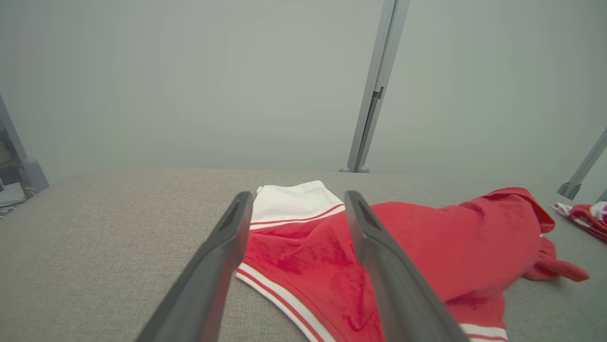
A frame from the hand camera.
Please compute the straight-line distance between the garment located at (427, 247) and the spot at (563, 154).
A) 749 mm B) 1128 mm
B) 1128 mm

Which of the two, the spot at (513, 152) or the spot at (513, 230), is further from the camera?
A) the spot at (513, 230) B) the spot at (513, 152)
B) the spot at (513, 152)

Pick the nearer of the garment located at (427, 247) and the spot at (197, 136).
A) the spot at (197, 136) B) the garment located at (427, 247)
B) the garment located at (427, 247)

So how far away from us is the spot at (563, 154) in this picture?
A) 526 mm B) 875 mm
B) 875 mm

